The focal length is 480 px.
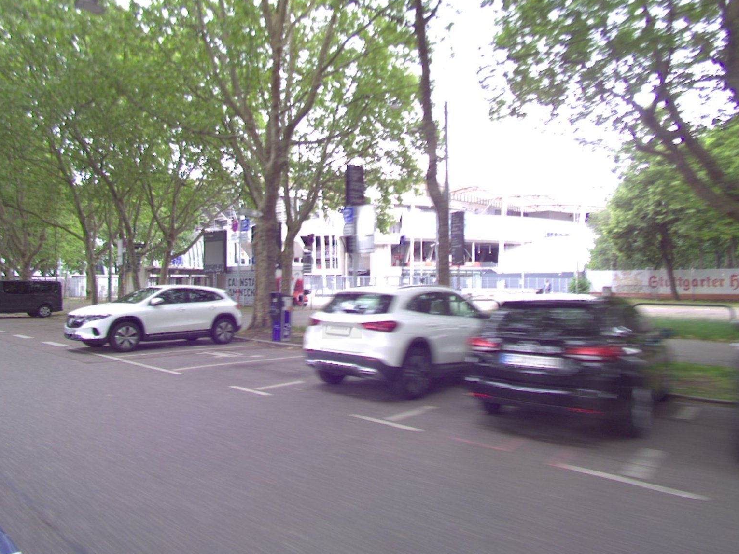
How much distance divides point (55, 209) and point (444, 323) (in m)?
26.2

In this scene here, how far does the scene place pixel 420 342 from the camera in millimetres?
6952

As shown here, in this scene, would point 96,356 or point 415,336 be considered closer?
point 415,336

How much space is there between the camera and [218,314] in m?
13.1

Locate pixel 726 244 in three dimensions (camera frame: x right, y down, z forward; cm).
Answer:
(2867, -254, 3969)

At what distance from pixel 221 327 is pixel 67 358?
13.2ft

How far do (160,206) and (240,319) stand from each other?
31578mm

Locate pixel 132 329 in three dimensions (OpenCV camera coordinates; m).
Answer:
(-5.64, 1.21, 11.24)

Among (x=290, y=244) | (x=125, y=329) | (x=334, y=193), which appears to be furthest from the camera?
(x=334, y=193)

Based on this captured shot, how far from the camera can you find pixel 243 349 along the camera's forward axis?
39.8 feet

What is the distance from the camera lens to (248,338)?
14.6m

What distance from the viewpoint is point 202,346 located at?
499 inches

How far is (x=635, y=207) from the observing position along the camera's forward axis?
31.8 metres

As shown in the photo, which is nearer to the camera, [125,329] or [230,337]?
[125,329]

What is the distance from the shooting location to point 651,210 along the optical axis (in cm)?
3063

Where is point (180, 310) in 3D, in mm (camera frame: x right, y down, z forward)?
(-4879, 836, 12245)

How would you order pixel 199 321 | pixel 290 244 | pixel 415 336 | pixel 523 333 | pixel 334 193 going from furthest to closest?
pixel 334 193, pixel 290 244, pixel 199 321, pixel 415 336, pixel 523 333

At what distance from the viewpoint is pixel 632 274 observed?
36.6 meters

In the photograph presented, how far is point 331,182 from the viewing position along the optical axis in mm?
28152

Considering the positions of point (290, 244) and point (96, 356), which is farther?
point (290, 244)

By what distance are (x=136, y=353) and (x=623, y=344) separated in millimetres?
10049

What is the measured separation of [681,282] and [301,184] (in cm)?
2724

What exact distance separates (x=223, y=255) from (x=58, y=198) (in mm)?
10420
